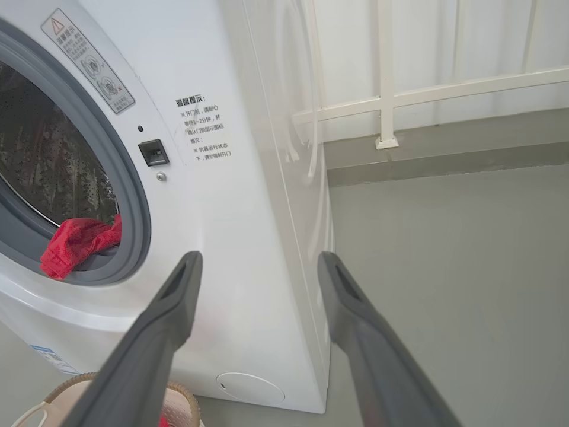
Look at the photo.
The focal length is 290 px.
farther from camera: the surface at x=193, y=101 than the surface at x=468, y=389? Answer in JSON.
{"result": false}
Would you say the surface at x=22, y=34 or the surface at x=16, y=385 is farther from the camera? Answer in JSON.
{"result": "surface at x=16, y=385"}
how far away is the surface at x=246, y=59 from the camera in this shot
Measure in centimeters. Answer in JSON.
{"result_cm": 18.9}
Camera distance of the surface at x=368, y=42? Measure in centimeters. Answer in JSON.
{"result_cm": 83.6}
Checking: how far is the surface at x=486, y=340 from my camera right now? Measure in centimeters. Answer in JSON.
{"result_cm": 50.7}
